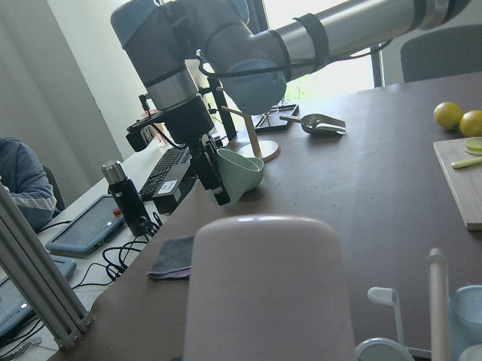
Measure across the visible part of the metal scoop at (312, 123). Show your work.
True size ≈ 7.5 cm
Endpoints: (312, 134), (313, 113)
Size in pixels = √((313 - 312)² + (134 - 113)²) = 21 px
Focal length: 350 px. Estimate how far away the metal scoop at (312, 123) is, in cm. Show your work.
Depth = focal length · true size / size in pixels = 350 · 7.5 / 21 = 125.0 cm
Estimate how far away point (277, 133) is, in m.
1.387
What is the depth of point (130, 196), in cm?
103.1
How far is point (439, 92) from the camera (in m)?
1.351
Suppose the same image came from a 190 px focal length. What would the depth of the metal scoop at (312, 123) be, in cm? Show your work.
Depth = focal length · true size / size in pixels = 190 · 7.5 / 21 = 67.9 cm
